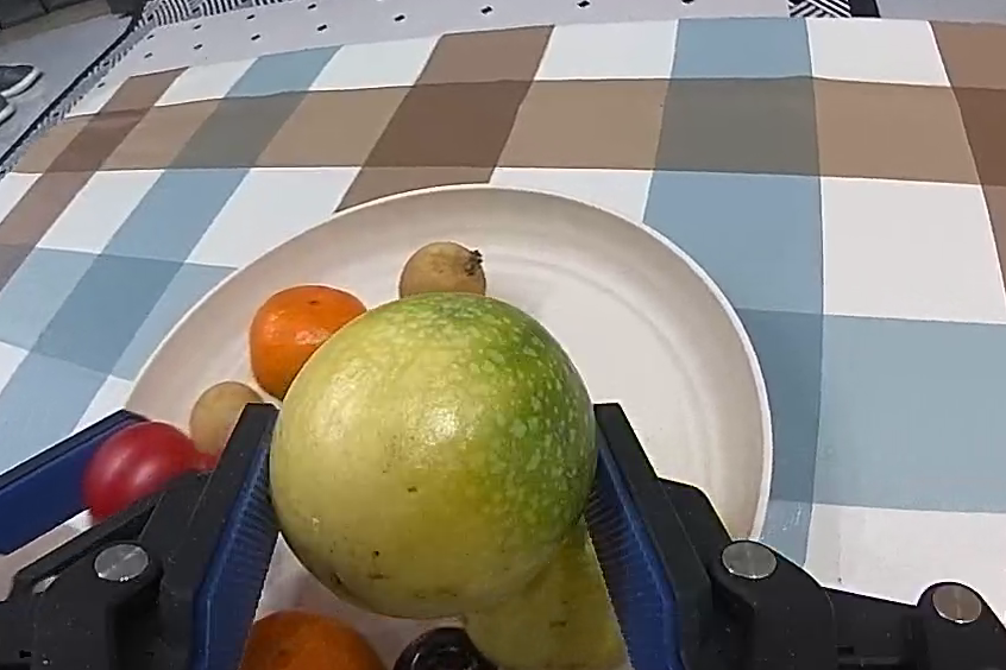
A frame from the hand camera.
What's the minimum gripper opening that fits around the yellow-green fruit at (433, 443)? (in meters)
approx. 0.045 m
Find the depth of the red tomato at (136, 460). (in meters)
approx. 0.150 m
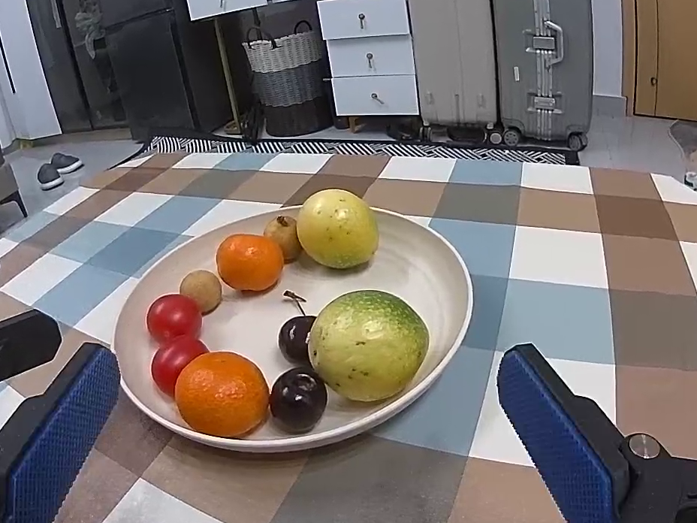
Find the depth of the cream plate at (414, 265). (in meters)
approx. 0.264 m
